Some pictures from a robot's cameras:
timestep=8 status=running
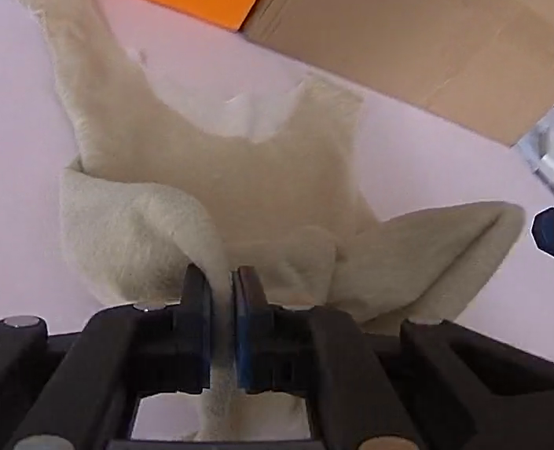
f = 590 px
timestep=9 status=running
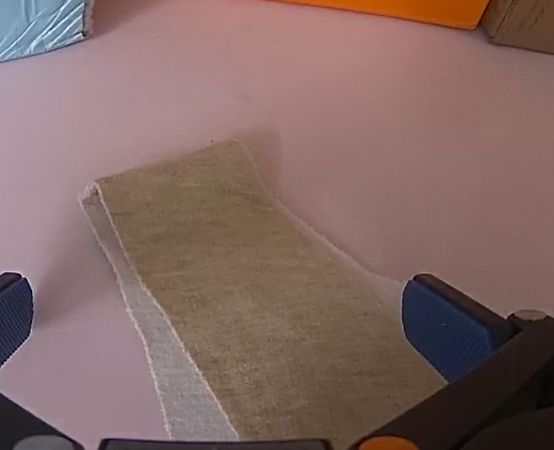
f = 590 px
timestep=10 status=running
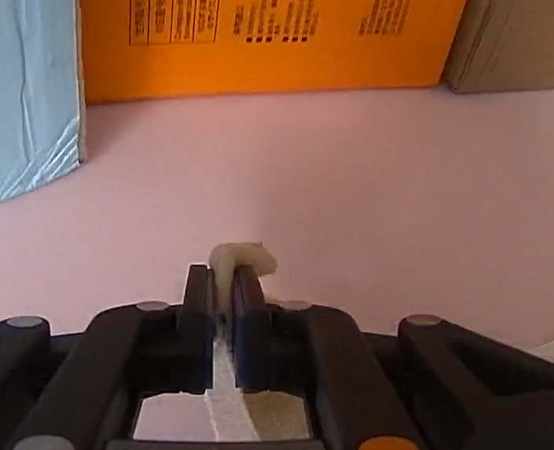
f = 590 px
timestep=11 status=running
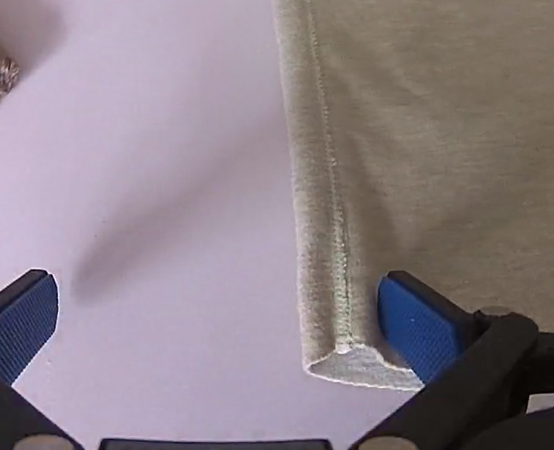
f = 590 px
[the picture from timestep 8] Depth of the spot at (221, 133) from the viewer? 41.5 cm
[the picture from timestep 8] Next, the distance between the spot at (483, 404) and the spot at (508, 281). 46.8 cm
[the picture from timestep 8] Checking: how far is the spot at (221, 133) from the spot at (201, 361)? 32.0 cm
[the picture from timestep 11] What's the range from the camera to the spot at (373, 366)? 16.6 cm
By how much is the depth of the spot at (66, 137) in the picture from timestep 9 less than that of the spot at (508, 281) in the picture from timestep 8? 31.1 cm
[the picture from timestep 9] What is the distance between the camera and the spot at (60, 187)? 18.2 cm
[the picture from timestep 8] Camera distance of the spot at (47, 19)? 38.1 cm
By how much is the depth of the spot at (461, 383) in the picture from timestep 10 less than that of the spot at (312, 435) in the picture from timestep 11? 8.1 cm
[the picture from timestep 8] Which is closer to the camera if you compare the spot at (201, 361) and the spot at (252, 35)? The spot at (201, 361)
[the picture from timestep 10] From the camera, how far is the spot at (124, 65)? 25.7 cm
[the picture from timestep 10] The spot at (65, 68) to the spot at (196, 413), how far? 12.7 cm
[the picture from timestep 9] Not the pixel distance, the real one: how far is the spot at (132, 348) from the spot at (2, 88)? 11.2 cm
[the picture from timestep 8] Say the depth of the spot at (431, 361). 8.8 cm
